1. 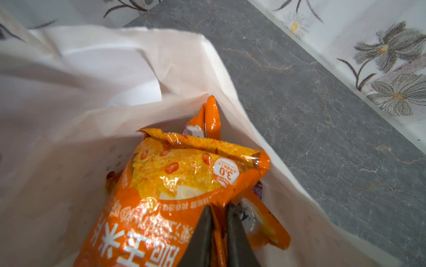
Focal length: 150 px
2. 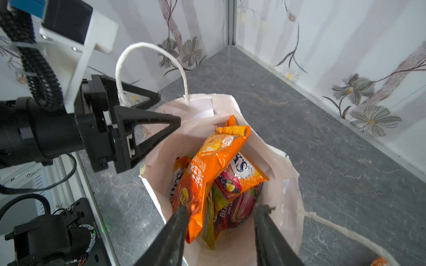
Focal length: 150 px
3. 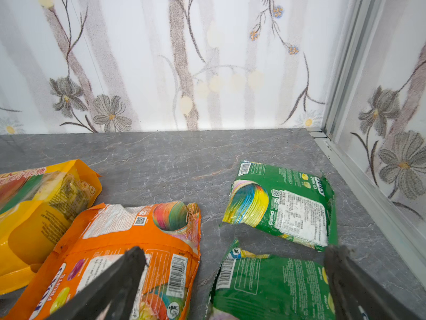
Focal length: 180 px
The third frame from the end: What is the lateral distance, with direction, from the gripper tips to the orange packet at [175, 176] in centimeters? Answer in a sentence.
The horizontal offset in the image from the tool tip to the orange packet at [175, 176] is 2.8 cm to the left.
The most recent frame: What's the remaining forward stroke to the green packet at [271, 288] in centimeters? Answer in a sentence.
The along-axis distance from the fingertips to the green packet at [271, 288] works out to 3.3 cm.
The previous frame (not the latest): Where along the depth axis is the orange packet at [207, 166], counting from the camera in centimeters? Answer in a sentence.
Measured from the camera, the orange packet at [207, 166] is 20.6 cm away.
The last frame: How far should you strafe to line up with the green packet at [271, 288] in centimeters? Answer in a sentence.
Seen from the wrist camera, the green packet at [271, 288] is offset from the fingertips by 3.7 cm to the right.
